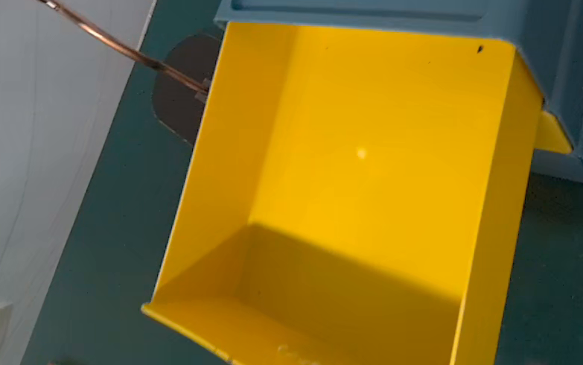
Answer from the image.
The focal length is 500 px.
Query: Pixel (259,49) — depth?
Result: About 33.6 cm from the camera.
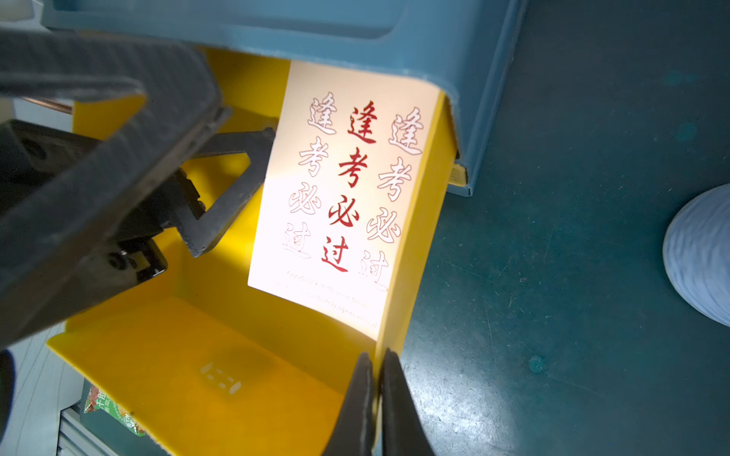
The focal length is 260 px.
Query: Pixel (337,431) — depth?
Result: About 6.1 cm from the camera.
